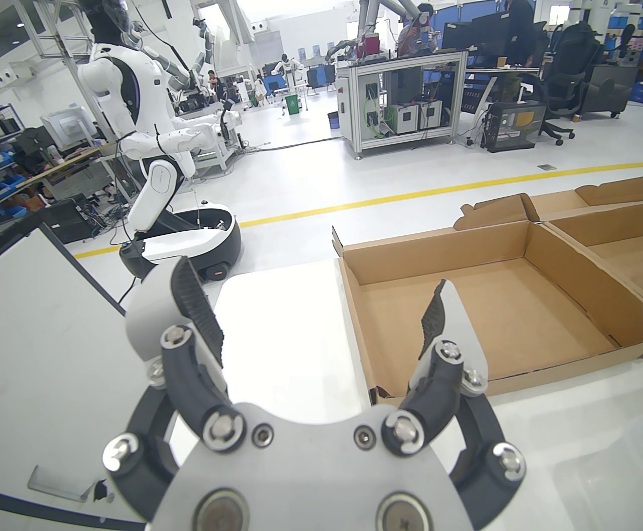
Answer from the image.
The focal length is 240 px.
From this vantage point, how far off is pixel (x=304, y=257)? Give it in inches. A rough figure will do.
64
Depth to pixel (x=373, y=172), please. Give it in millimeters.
2444
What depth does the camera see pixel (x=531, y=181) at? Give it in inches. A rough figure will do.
74
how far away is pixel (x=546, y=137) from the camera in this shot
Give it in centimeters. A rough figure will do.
254
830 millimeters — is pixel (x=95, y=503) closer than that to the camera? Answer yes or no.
Yes.
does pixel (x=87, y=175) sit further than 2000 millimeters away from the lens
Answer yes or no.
Yes.
